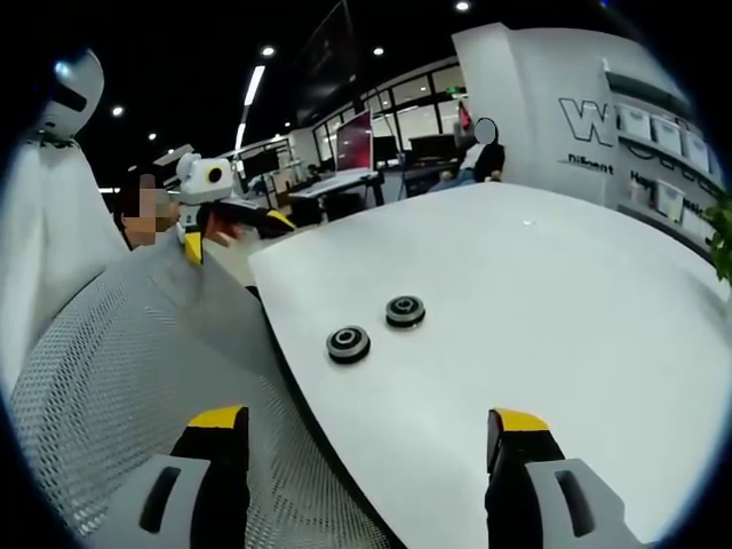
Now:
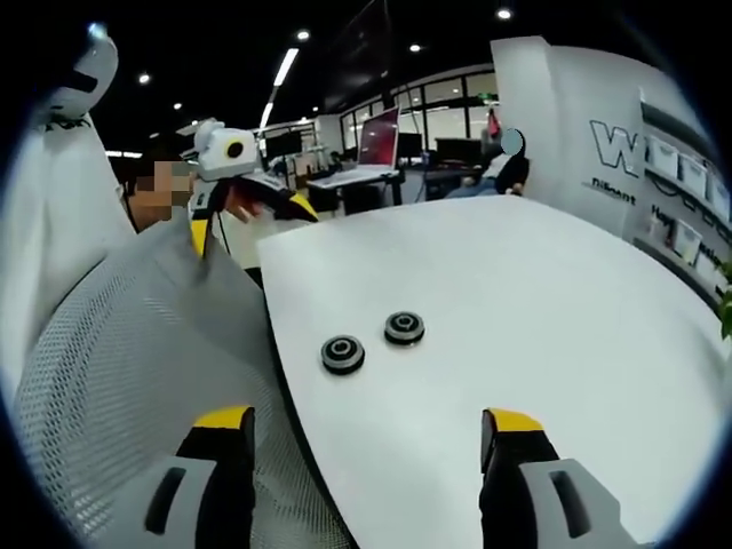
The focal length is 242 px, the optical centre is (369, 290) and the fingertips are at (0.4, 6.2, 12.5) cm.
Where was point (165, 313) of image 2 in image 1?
[166, 321]
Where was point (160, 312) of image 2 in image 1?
[161, 320]
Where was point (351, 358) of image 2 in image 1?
[356, 346]
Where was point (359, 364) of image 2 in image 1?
[365, 351]
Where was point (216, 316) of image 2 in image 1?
[217, 321]
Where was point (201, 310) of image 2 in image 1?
[200, 318]
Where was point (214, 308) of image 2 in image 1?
[212, 316]
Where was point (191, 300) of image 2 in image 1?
[189, 309]
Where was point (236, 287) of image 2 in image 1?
[231, 297]
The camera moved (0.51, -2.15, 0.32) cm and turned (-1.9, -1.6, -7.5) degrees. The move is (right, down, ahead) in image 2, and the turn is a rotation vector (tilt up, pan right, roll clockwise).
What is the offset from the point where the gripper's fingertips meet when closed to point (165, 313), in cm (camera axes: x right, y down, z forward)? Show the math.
Match in image 1: (166, 321)
Lens distortion: too large to triangulate
Depth by eye ≈ 14.9 cm
Right of the camera ≈ -17.1 cm
Down from the camera ≈ 2.0 cm
From the fingertips = (right, down, depth) − fingertips = (-17.1, 2.0, 14.9) − (0.4, 6.2, 12.5) = (-17.5, -4.2, 2.4) cm
Would closing now pinch that exact spot? no
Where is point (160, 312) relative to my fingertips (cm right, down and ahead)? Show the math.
Match in image 1: (161, 320)
Lens distortion: too large to triangulate
Depth by eye ≈ 14.3 cm
Right of the camera ≈ -17.0 cm
Down from the camera ≈ 1.8 cm
From the fingertips = (right, down, depth) − fingertips = (-17.0, 1.8, 14.3) − (0.4, 6.2, 12.5) = (-17.4, -4.4, 1.8) cm
Would closing now pinch that exact spot? no
